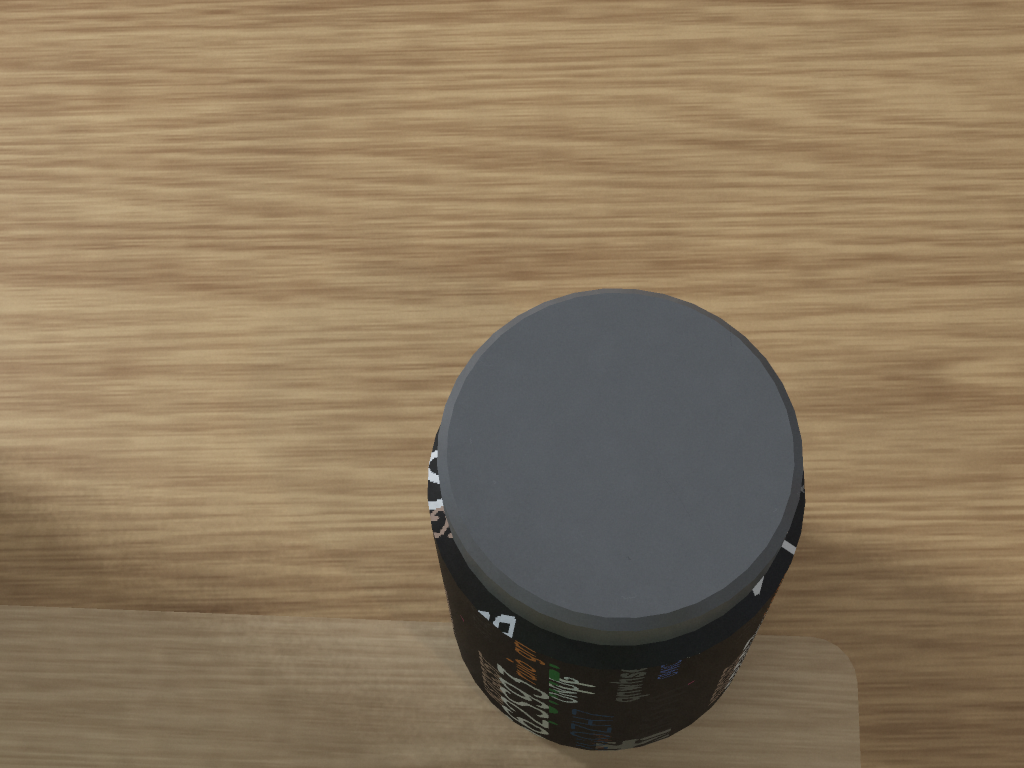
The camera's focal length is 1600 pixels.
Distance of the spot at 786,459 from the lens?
12.0 inches.
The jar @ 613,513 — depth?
11.8 inches.
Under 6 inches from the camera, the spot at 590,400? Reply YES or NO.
NO.
